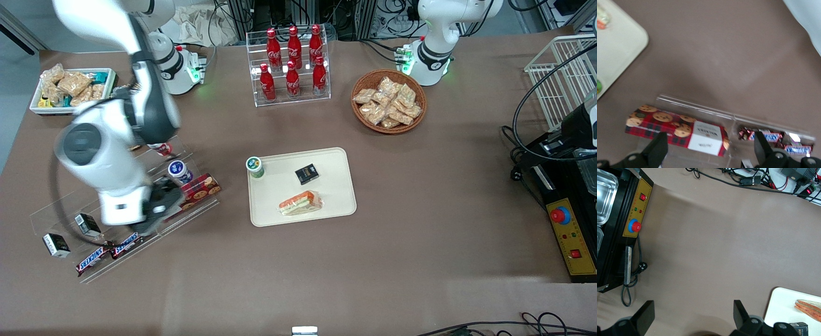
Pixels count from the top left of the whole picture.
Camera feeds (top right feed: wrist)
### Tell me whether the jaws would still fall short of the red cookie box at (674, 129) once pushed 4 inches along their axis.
Yes

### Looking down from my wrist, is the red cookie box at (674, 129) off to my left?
Yes

